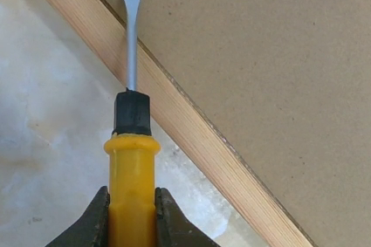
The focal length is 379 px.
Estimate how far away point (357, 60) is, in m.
0.160
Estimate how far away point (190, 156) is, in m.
0.165
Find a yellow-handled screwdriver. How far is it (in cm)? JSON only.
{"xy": [131, 202], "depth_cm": 12.1}
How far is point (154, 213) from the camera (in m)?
0.123
